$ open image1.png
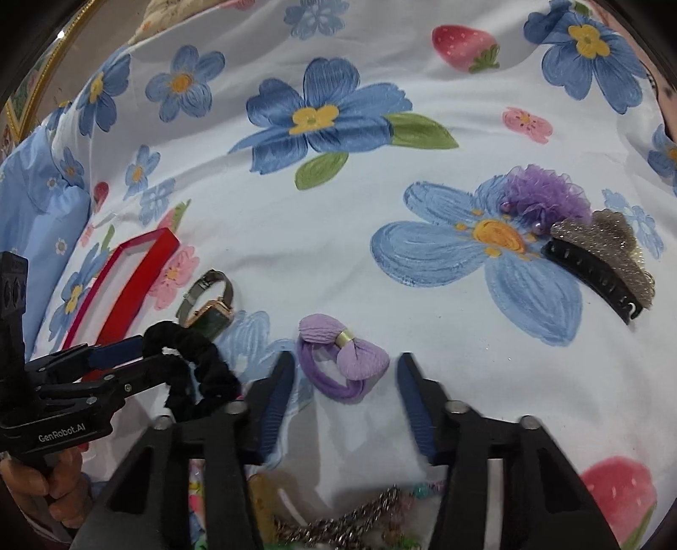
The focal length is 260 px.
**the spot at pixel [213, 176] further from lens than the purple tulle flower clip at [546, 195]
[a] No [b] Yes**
b

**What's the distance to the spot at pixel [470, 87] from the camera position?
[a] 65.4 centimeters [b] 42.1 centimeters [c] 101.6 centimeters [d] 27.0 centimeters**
d

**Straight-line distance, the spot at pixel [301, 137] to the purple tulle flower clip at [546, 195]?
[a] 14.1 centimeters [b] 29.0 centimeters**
b

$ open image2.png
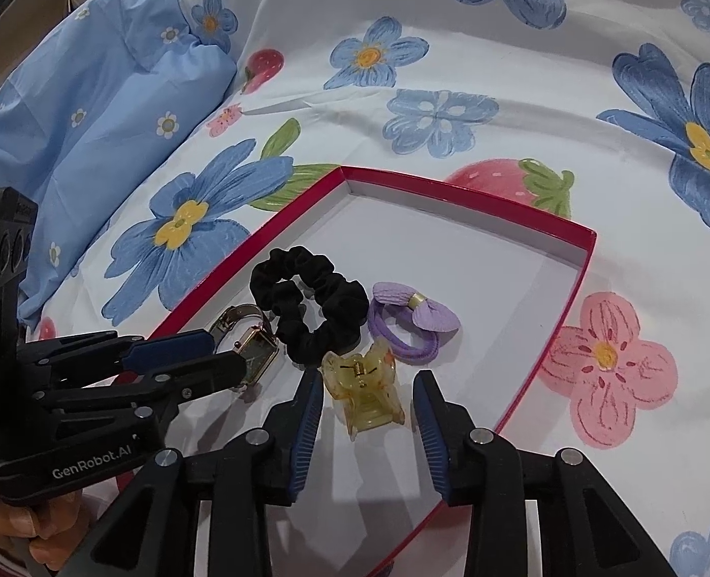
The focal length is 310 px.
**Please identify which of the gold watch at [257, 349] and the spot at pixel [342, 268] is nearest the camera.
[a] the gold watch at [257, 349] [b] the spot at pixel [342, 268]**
a

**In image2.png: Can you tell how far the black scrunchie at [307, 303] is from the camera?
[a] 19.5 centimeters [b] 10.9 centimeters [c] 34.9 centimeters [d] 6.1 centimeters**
a

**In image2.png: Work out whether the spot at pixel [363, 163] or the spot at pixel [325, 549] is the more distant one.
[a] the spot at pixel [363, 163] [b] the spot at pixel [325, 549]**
a

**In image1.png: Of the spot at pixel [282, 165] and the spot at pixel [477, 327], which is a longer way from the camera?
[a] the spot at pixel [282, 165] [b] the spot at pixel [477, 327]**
a

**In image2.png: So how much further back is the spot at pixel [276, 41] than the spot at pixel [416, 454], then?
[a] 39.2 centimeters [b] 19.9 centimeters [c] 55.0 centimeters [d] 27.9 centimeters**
d

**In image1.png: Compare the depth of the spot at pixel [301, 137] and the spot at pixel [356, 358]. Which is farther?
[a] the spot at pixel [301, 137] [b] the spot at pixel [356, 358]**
a

